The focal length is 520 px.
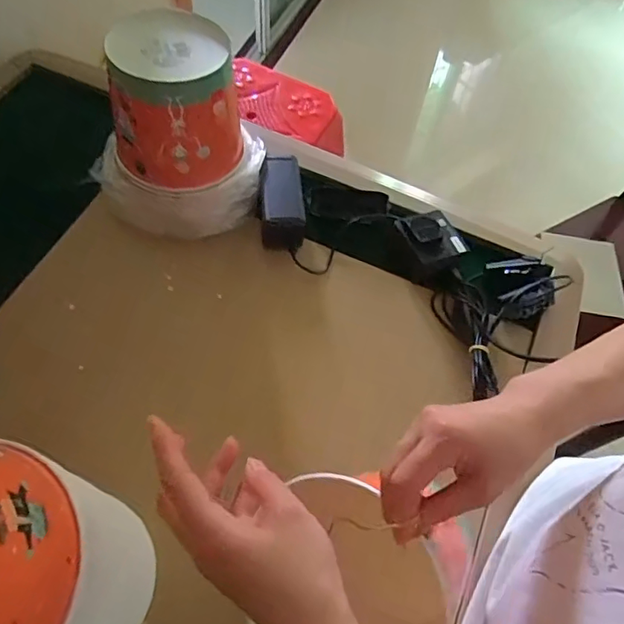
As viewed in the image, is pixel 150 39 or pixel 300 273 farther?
pixel 300 273

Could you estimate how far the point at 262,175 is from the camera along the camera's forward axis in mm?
686

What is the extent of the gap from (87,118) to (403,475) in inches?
29.29

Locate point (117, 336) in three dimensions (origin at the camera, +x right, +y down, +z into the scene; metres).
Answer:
(-0.238, 0.031, 0.630)

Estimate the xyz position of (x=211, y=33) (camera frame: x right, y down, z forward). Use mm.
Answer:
(-113, -314, 580)

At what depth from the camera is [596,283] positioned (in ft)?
3.528

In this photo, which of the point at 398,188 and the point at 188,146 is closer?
the point at 188,146

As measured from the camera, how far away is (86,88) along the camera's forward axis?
796mm

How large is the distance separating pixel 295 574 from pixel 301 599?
11 mm

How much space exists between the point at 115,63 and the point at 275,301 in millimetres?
315

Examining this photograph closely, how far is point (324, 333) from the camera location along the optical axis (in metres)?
0.648

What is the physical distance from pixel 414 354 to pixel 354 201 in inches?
8.97

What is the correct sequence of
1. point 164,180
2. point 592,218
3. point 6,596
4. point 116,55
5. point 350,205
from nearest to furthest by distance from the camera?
point 6,596
point 116,55
point 164,180
point 350,205
point 592,218

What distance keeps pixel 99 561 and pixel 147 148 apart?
42.2 centimetres

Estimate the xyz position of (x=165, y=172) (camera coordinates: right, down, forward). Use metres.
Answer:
(-0.172, -0.164, 0.606)

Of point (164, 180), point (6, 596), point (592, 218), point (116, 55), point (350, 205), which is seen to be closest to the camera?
point (6, 596)

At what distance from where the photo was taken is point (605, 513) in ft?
1.027

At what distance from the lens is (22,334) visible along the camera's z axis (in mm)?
592

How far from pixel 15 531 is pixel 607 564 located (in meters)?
0.320

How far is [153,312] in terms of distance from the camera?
64.4 cm

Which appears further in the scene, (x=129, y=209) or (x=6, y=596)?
(x=129, y=209)

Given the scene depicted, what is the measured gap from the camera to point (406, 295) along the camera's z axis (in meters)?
0.650

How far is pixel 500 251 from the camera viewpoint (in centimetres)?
69.0
